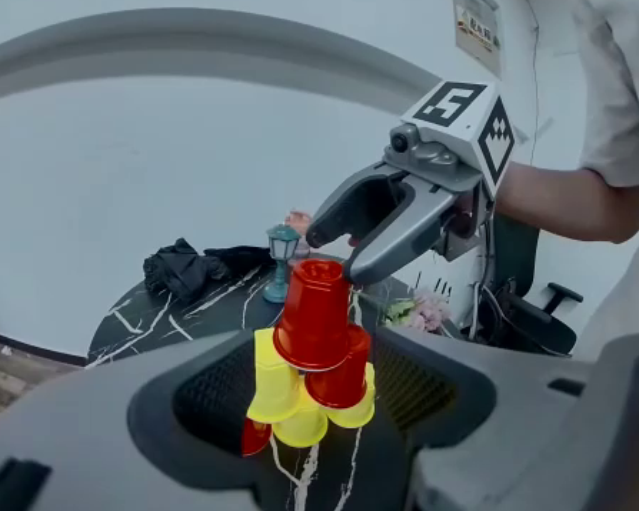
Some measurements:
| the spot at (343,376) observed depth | 20.6 cm |
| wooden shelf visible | no |
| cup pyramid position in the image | (308,386) |
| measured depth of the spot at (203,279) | 48.6 cm |
